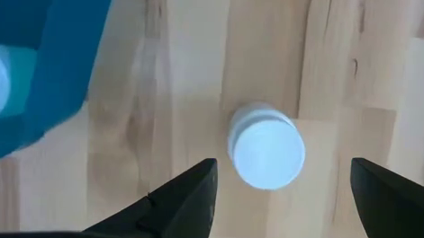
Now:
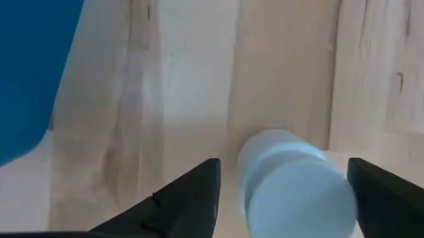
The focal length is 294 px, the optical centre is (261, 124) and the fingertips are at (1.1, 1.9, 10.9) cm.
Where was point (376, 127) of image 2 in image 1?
[336, 102]
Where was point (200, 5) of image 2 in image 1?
[199, 5]
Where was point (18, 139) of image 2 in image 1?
[61, 111]
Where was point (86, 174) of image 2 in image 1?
[114, 134]
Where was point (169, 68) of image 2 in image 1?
[176, 53]
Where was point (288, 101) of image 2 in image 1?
[267, 80]
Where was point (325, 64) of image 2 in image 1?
[296, 52]
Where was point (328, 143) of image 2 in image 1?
[297, 113]
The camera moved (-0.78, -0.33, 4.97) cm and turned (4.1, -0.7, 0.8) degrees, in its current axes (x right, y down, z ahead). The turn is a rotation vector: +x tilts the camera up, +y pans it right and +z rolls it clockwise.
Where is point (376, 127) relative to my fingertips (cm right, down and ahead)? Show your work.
Match in image 1: (336, 102)
Lens distortion: small
Without the rotation = (336, 102) rotated by (-4.1, 0.7, -0.8) degrees = (339, 122)
Disparity in x = 339 - 376 = -37 px
Pixels from centre = 339 - 261 = 78 px
Depth = (focal length * move right - pixels from centre * move ahead) / disparity = (294 * (-0.78) - 78 * 4.97) / (-37) = (-229.32 - 387.66) / (-37) = -616.98 / (-37) = 16.7 cm
Right of the camera = (x - centre x) * depth / focal length = (376 - 261) * 16.7 / 294 = 6.5 cm
Down from the camera = (y - centre y) * depth / focal length = (127 - 124) * 16.7 / 294 = 0.2 cm
From the fingertips = (right, down, depth) - fingertips = (6.5, 0.2, 16.7) - (1.1, 1.9, 10.9) = (5.4, -1.7, 5.8) cm
Would the fingertips close on that exact spot? no
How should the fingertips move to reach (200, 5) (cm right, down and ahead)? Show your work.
Match in image 1: (199, 5)
Lens distortion: small
Without the rotation = (199, 5) rotated by (-4.1, 0.7, -0.8) degrees = (203, 30)
Disparity in y = 30 - 5 = 25 px
Pixels from centre = 30 - 124 = -94 px
Depth = (focal length * move down - pixels from centre * move ahead) / disparity = (294 * (-0.33) - (-94) * 4.97) / 25 = (-97.02 - (-467.18)) / 25 = 370.16 / 25 = 14.8 cm
Right of the camera = (x - centre x) * depth / focal length = (200 - 261) * 14.8 / 294 = -3.1 cm
Down from the camera = (y - centre y) * depth / focal length = (5 - 124) * 14.8 / 294 = -6.0 cm
From the fingertips = (right, down, depth) - fingertips = (-3.1, -6.0, 14.8) - (1.1, 1.9, 10.9) = (-4.2, -7.9, 3.9) cm
Would the fingertips close on that exact spot? no
